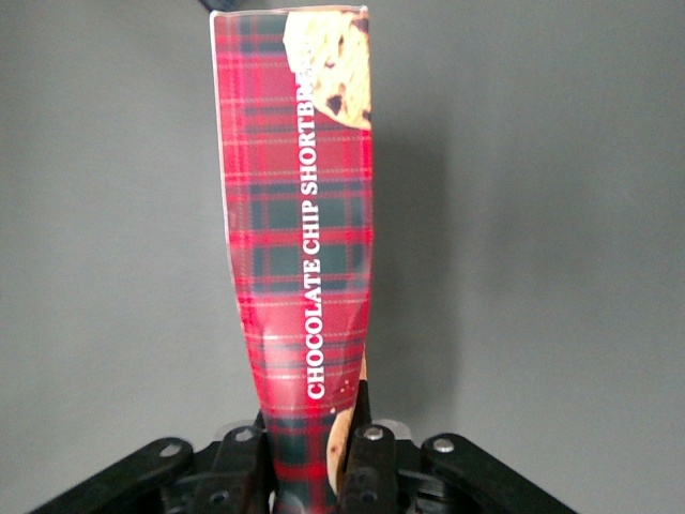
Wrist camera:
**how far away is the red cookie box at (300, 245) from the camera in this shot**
11.7 cm

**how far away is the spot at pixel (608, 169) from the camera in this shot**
25.8 cm

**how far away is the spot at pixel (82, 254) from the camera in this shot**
29.4 cm

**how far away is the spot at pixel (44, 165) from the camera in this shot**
28.6 cm

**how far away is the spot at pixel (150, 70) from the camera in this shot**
27.0 cm

